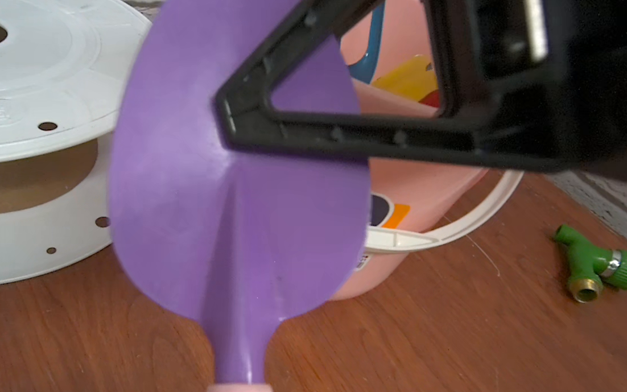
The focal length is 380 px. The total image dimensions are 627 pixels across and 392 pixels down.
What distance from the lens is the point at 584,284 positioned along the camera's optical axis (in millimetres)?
431

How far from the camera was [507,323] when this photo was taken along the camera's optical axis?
38.0 centimetres

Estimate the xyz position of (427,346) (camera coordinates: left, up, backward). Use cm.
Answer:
(-9.2, -11.9, -32.7)

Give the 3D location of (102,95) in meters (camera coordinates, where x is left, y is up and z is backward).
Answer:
(0.147, 0.065, -0.253)

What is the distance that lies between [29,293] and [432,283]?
34.3 cm

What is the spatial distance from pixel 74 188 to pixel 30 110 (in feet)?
0.338

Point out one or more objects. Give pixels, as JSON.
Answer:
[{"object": "half-hidden pink bucket", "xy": [432, 188]}]

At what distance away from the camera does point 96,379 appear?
0.209m

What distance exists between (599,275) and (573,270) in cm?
3.5

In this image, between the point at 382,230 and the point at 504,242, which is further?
the point at 504,242

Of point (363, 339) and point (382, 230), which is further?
point (363, 339)

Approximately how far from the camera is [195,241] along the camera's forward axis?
10.1 centimetres

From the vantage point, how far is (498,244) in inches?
18.20

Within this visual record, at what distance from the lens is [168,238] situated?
9.9 cm

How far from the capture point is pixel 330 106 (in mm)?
123

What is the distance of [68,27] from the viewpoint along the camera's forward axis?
0.994ft

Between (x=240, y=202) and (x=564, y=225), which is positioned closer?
(x=240, y=202)

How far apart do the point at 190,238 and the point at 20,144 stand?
168mm
